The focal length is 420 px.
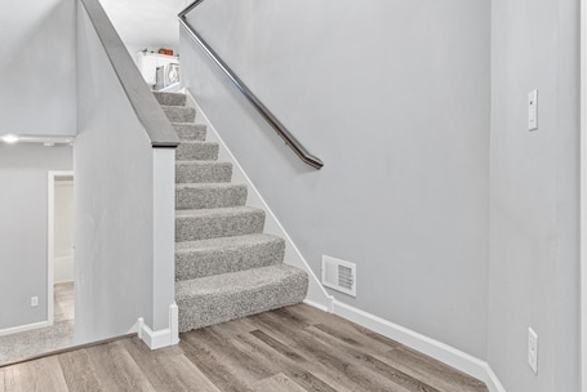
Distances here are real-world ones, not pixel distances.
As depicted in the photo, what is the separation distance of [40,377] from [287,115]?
2.14m

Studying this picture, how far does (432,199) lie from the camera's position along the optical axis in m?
2.11

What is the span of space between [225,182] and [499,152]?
2.30m

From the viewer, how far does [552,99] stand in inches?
49.3

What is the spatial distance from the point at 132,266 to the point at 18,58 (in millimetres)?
2210

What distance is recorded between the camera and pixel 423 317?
2177 millimetres

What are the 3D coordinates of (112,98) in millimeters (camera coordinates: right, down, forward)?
(-1216, -655, 2672)

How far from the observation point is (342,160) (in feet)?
8.47

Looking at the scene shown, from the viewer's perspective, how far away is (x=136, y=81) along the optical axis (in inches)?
93.8

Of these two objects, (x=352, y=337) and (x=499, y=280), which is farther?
(x=352, y=337)

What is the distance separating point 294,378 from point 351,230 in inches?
37.5

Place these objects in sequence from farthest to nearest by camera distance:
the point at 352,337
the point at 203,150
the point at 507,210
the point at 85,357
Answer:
the point at 203,150, the point at 352,337, the point at 85,357, the point at 507,210

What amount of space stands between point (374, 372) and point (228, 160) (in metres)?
2.22

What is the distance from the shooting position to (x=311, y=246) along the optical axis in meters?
2.84

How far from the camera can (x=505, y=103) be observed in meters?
1.67

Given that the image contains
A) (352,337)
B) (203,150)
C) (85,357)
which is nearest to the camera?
(85,357)

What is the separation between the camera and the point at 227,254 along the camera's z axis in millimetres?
2761

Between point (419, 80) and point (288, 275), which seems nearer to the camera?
point (419, 80)

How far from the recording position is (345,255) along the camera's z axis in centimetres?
259

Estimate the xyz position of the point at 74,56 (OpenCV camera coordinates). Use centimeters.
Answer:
(-196, -125, 350)

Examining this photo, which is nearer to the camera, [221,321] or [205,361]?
[205,361]

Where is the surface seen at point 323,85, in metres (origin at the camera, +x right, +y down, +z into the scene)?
(0.19, -0.72, 2.70)

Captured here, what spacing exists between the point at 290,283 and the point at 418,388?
1090mm
